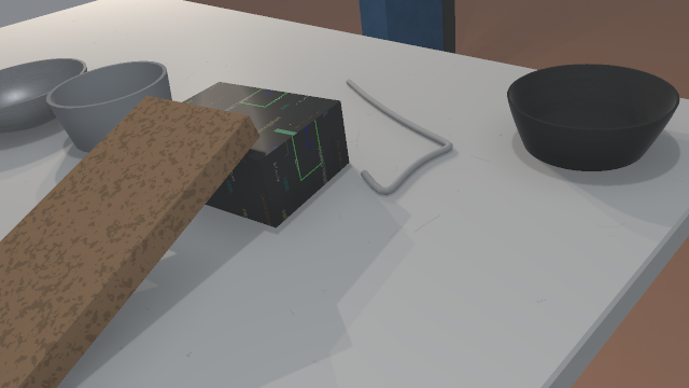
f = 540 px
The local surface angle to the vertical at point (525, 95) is 19 deg.
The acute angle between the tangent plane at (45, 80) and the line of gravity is 40 deg.
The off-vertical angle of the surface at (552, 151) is 21 deg.
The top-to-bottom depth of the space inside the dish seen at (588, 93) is 35 millimeters.
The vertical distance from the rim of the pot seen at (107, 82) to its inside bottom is 46 millimeters.
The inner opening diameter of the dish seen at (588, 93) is 109 millimeters.
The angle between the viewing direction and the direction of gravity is 57 deg.
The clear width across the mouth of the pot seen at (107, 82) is 104 millimeters.
